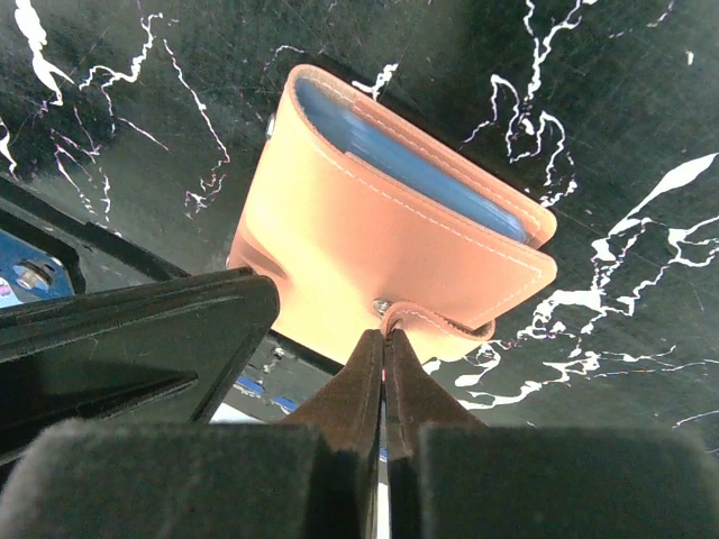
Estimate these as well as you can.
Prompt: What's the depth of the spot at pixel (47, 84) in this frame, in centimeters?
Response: 15.6

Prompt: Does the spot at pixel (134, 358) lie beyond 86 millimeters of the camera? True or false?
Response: True

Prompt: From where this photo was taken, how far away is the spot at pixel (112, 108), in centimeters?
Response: 15.3

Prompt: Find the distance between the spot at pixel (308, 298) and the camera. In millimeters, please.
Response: 162

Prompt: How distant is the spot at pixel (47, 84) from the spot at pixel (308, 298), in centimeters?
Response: 10.4

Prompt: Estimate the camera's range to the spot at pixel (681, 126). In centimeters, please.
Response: 9.1

